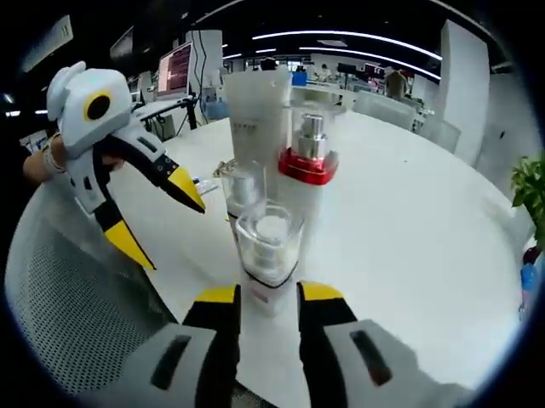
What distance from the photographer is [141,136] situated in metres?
0.135

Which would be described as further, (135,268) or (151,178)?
(135,268)

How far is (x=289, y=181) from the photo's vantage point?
0.121 metres

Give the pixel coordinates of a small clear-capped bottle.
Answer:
(268,246)

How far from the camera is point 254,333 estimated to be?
0.136 metres

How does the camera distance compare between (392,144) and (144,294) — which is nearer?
(144,294)

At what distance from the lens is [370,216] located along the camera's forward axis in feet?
0.816

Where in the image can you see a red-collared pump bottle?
(308, 156)

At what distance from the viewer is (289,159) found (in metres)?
0.117

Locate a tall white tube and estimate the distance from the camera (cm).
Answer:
(254, 105), 11.5 cm

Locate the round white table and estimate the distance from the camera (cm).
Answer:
[410,212], 25.0 cm

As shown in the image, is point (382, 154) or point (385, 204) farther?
point (382, 154)

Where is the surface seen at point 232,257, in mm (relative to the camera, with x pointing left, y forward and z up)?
(44, 204, -64)

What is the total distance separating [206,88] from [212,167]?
3994 mm

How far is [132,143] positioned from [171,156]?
341mm

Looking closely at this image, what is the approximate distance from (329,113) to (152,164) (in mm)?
151

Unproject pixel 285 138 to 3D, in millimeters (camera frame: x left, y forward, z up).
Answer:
(-11, 122, 47)

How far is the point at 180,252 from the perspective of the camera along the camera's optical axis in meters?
0.206

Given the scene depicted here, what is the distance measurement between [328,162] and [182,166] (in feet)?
1.218

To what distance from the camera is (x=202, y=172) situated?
1.170 feet

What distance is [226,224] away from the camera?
24.4 centimetres
